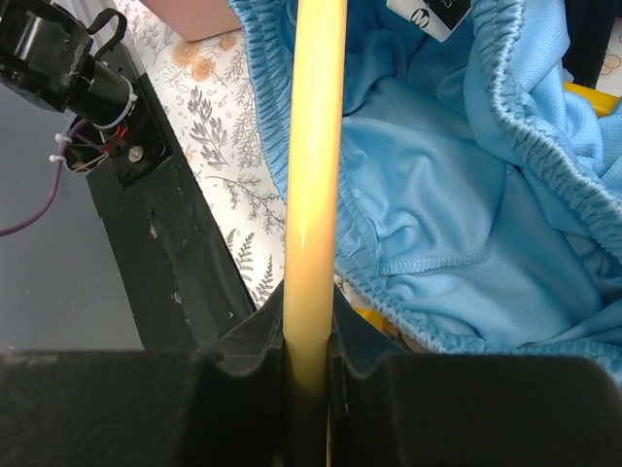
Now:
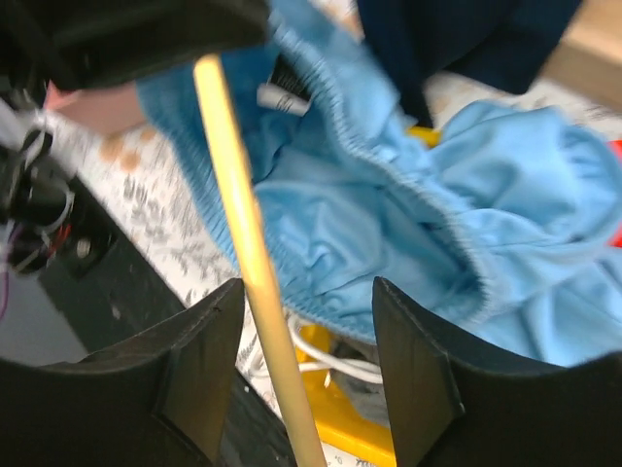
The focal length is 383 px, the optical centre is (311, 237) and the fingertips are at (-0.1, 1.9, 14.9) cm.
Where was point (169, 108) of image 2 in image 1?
out of view
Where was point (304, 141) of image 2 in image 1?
[415, 77]
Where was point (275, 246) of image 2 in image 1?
[346, 201]
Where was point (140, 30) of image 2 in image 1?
out of view
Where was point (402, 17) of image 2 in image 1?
out of view
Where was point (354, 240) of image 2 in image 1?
[451, 218]
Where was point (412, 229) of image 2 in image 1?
[539, 223]
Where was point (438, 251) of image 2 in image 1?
[572, 264]
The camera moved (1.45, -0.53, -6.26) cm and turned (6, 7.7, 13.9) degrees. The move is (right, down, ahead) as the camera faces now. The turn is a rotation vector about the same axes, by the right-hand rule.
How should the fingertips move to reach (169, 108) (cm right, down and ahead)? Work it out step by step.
In image 1: out of view, so can't triangulate
Depth by eye ≈ 22.6 cm
Right of the camera = (x - centre x) × depth / focal length = (169 - 311) × 22.6 / 383 = -8.4 cm
Down from the camera = (y - centre y) × depth / focal length = (108 - 237) × 22.6 / 383 = -7.6 cm
From the fingertips = (right, down, depth) - fingertips = (-8.4, -7.6, 22.6) - (-0.1, 1.9, 14.9) = (-8.3, -9.5, 7.7) cm
Between the fingers? no
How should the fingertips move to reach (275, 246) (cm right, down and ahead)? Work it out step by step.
In image 1: (346, 201)
Lens distortion: small
With the camera's turn undone = (346, 201) rotated by (-6, -7.7, -13.9) degrees = (290, 240)
Shift in x = 290 - 275 = 15 px
Pixels from centre = 290 - 311 = -21 px
Depth = (focal length × move right - pixels from centre × move ahead) / shift = (383 × 1.45 - (-21) × (-6.26)) / 15 = (555.35 - 131.46) / 15 = 423.89 / 15 = 28.3 cm
Right of the camera = (x - centre x) × depth / focal length = (275 - 311) × 28.3 / 383 = -2.7 cm
Down from the camera = (y - centre y) × depth / focal length = (246 - 237) × 28.3 / 383 = 0.7 cm
From the fingertips = (right, down, depth) - fingertips = (-2.7, 0.7, 28.3) - (-0.1, 1.9, 14.9) = (-2.6, -1.2, 13.4) cm
Between the fingers? no
